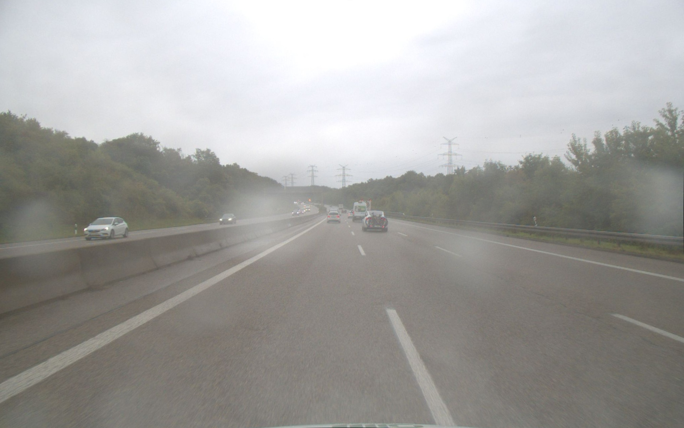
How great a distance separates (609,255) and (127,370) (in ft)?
66.5

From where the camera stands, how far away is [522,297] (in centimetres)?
1071

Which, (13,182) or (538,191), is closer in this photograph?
(538,191)

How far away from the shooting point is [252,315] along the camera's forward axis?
8637mm

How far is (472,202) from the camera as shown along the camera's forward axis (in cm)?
7533

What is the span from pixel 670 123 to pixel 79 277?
2980cm

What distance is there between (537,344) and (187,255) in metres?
13.1

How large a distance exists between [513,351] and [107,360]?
4.37m

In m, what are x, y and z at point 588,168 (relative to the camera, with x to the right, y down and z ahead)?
(15.42, -2.53, 36.84)

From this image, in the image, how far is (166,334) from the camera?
24.0ft

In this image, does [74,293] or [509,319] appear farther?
[74,293]

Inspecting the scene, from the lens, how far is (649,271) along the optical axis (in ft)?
51.5

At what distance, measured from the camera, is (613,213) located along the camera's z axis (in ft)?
107

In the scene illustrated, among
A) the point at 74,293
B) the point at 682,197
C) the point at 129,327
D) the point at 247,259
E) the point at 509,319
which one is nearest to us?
the point at 129,327

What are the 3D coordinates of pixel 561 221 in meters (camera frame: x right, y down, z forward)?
(14.46, 0.72, 38.82)

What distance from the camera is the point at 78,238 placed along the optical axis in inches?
1917

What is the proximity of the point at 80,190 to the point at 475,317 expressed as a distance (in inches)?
2446

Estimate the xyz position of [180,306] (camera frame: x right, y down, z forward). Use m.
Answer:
(-2.74, 1.50, 9.42)

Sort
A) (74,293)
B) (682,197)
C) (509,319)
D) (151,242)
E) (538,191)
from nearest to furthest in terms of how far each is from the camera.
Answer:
(509,319) < (74,293) < (151,242) < (682,197) < (538,191)

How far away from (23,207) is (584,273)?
48.6 meters

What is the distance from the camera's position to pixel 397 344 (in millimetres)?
6789

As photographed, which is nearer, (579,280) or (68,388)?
(68,388)

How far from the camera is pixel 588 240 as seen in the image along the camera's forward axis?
31.0 metres
